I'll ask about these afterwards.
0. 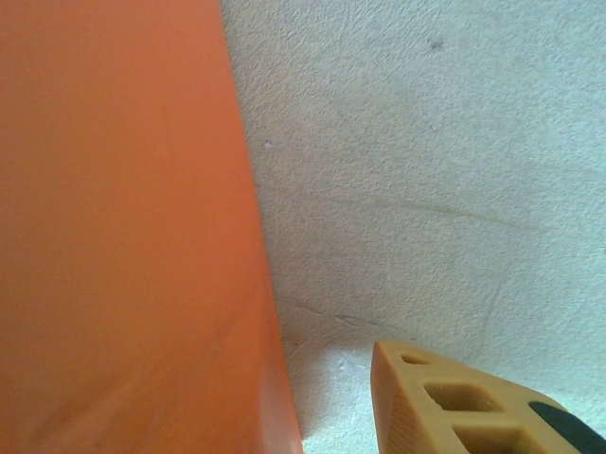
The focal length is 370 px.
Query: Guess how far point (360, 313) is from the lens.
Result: 96 mm
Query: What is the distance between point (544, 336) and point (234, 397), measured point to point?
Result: 77 mm
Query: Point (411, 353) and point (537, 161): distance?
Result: 50 mm
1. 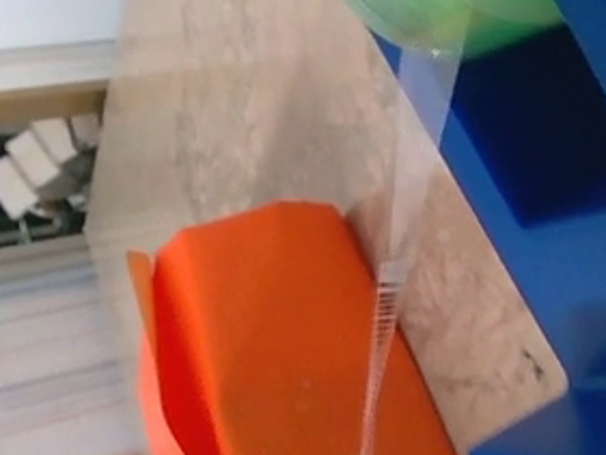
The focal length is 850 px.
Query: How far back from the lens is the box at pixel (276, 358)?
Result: 264 mm
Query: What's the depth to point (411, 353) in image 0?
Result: 83 mm
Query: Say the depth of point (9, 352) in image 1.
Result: 936 mm
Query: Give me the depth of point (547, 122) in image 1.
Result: 126 mm
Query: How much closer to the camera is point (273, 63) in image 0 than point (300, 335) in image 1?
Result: 185 mm
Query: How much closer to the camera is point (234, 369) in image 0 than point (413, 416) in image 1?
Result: 175 mm
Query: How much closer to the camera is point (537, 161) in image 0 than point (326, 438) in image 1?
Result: 175 mm
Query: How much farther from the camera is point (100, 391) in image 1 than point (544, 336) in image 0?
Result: 856 mm
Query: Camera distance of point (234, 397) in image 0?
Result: 94 mm
